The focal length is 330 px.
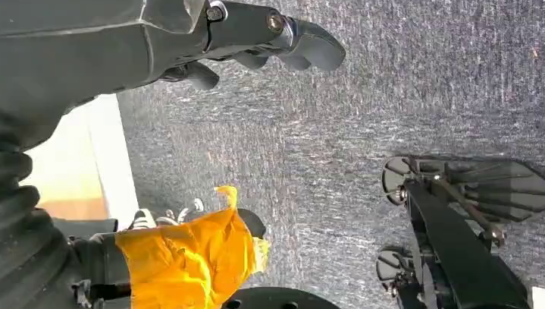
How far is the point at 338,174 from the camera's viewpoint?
0.518 m

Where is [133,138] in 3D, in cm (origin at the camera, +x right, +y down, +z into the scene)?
(-40.4, -4.6, 93.7)

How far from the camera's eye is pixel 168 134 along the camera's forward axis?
81.2cm

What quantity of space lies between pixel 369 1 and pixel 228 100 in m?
0.317

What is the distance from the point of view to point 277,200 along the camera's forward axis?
62.0cm

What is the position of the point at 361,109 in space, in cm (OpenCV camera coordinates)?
(12.5, -6.3, 46.7)

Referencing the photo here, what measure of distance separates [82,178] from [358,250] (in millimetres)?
884

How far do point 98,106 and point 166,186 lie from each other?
0.344 m

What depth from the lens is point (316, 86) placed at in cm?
50.5

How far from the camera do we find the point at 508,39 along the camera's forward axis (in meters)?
0.343

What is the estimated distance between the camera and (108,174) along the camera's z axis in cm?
102.7

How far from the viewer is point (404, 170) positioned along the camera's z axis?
0.441 meters

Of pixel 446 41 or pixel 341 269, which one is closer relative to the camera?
pixel 446 41

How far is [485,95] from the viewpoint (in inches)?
14.45

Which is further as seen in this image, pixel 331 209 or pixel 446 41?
pixel 331 209

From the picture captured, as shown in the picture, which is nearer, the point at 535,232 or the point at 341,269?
the point at 535,232

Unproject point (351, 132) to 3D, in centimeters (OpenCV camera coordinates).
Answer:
(11.6, -3.2, 48.5)

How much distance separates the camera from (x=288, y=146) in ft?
1.867

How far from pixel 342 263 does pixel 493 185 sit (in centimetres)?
26.7

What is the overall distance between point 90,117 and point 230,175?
0.573 metres

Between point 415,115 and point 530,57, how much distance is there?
0.413ft
